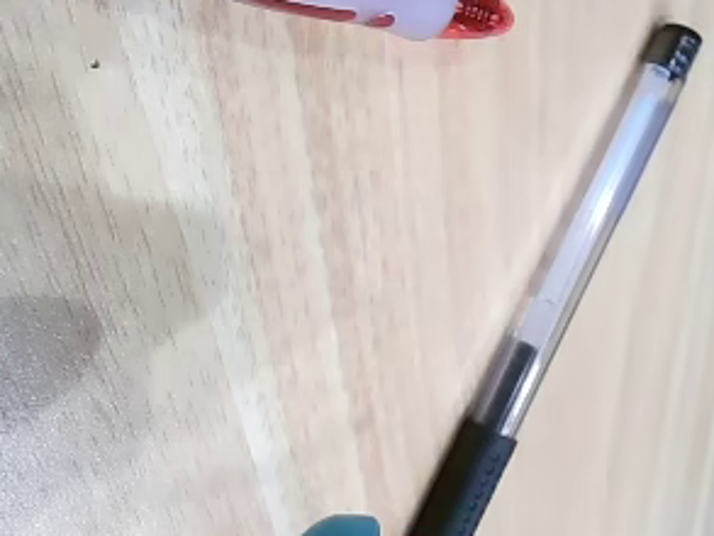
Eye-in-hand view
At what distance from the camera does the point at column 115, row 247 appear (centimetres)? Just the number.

12.2

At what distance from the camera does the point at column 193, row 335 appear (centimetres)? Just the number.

13.6

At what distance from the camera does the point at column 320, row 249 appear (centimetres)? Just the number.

15.2

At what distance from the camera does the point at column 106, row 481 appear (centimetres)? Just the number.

13.2

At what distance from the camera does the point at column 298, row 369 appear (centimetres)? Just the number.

15.7

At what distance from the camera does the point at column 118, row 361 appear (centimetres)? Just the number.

12.8

